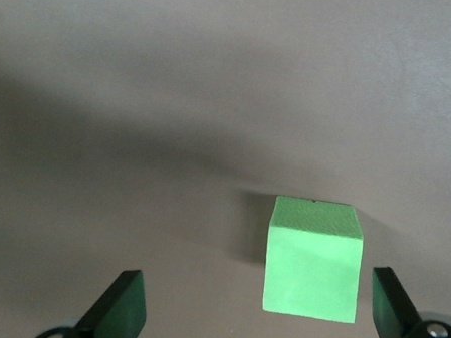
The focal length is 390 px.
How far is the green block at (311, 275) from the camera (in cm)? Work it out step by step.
True span ≈ 7.8 cm
Opposite edges: (307, 316), (319, 202)
Span in pixels = √((319 − 307)² + (316 − 202)²) = 115 px
Distance from the camera = focal length × true span / span in pixels = 390 × 7.8 / 115 = 26.5 cm
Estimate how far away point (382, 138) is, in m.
0.286
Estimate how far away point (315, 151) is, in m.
0.292
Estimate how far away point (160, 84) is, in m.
0.292
